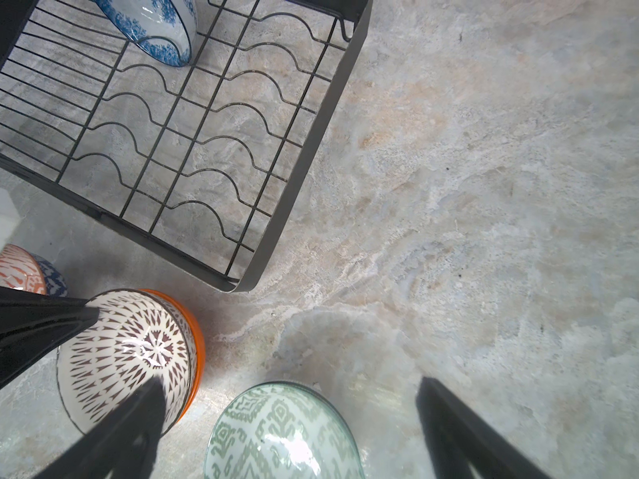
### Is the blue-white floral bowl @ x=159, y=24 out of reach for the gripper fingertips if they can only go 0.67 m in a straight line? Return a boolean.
false

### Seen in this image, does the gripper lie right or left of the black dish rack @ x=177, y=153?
right

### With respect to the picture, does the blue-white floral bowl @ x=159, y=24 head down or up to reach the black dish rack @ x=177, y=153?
down

